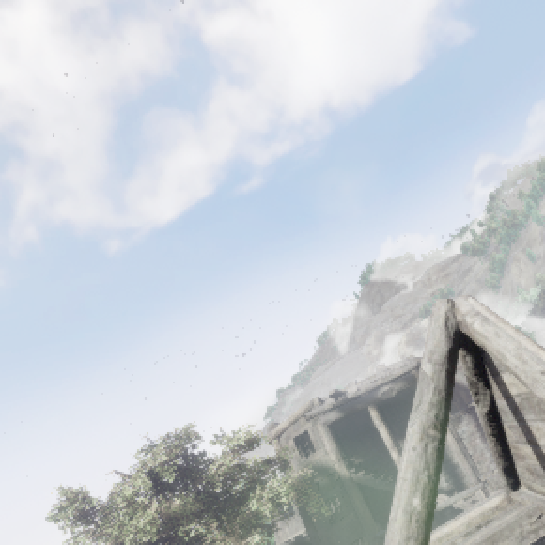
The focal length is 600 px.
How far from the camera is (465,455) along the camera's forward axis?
2376cm

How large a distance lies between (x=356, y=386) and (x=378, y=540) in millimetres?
6153

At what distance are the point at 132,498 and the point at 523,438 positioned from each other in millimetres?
15771

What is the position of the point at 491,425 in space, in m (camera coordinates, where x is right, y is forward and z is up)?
(3.61, 9.41, -2.52)

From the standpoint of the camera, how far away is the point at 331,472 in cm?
2503

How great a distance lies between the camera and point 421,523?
6155 mm

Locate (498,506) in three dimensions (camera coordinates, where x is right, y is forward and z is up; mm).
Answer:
(4382, 11027, -4502)

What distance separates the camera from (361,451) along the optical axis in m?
26.9

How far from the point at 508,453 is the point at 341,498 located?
16.0m

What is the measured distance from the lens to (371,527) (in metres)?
23.9

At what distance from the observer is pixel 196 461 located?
22.0m

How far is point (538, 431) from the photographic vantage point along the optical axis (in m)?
7.26

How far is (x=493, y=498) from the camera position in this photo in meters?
11.2

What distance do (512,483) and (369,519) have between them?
14.7 m

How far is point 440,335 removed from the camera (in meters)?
7.52

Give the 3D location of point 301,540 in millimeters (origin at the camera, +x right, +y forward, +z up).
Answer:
(1617, 28987, -12934)

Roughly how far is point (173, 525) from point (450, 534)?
36.1 feet
